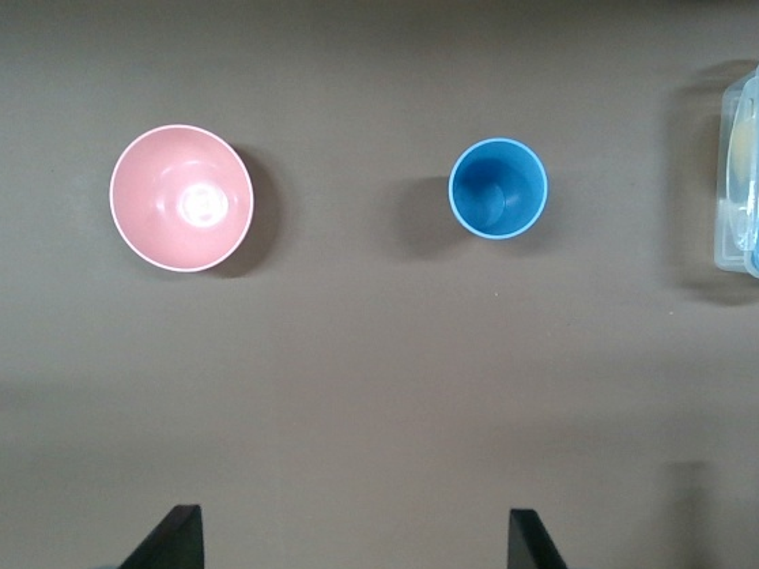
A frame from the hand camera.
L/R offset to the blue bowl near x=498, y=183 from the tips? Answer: Right 11.8 centimetres.
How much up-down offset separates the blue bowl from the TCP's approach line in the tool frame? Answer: Up 16.3 centimetres.
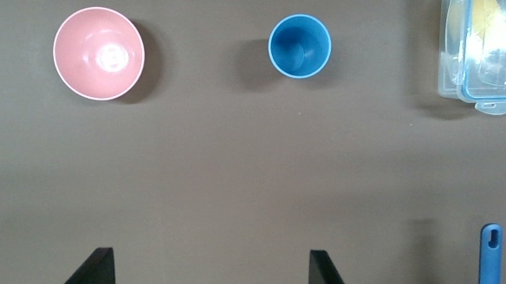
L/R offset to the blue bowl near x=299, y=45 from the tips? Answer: Right 11.4 centimetres.
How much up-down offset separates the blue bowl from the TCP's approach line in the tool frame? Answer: Up 16.0 centimetres.
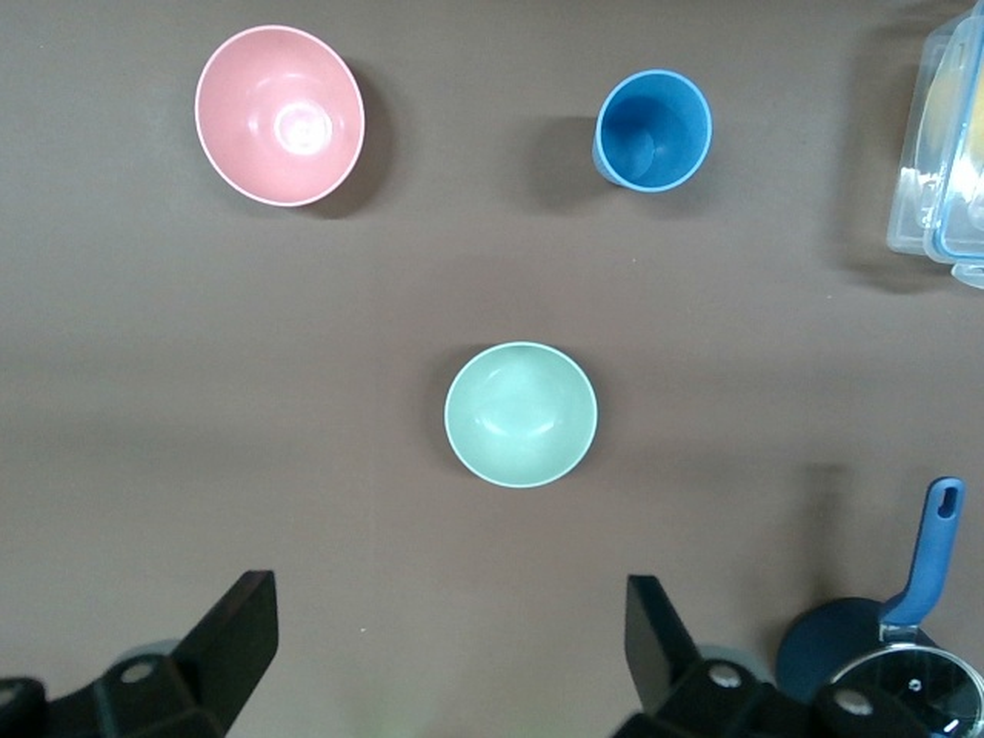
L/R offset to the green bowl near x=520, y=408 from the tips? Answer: Right 3.9 centimetres.
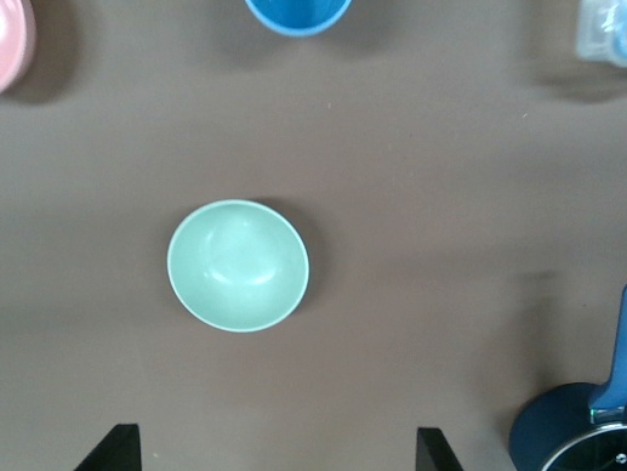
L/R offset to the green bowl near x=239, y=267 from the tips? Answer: Left 6.6 centimetres.
